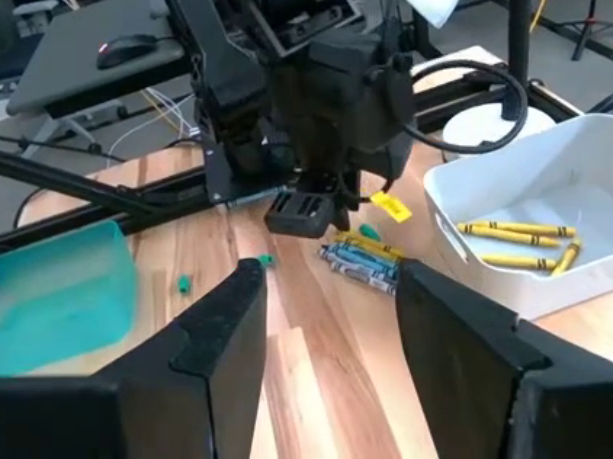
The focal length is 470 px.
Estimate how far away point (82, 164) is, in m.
2.588
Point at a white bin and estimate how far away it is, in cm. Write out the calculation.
Pixel: (564, 177)
Edge pixels: (551, 129), (607, 291)
Span in the image = √((607 - 551)² + (291 - 129)²) = 171 px
True span ≈ 15.7 cm
Depth = focal length × true span / span in the image = 470 × 15.7 / 171 = 43.2 cm
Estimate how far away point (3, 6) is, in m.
2.609
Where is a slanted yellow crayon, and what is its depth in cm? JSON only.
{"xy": [535, 262], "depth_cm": 42.5}
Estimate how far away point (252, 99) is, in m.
0.525
